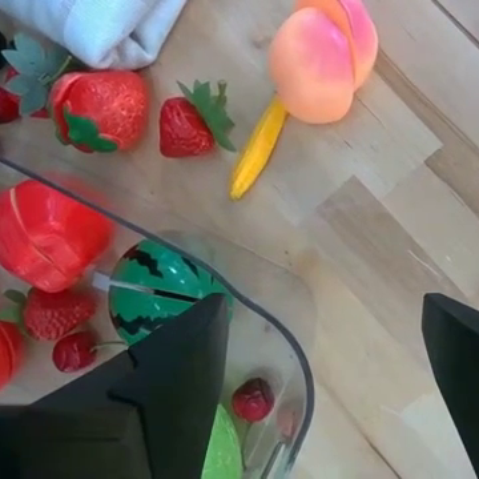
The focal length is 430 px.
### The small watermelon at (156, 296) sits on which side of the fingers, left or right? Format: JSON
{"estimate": "left"}

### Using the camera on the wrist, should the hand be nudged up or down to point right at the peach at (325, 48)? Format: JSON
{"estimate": "up"}

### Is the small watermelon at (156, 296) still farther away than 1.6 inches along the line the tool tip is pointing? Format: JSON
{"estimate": true}

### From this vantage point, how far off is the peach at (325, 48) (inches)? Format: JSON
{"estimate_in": 7.5}

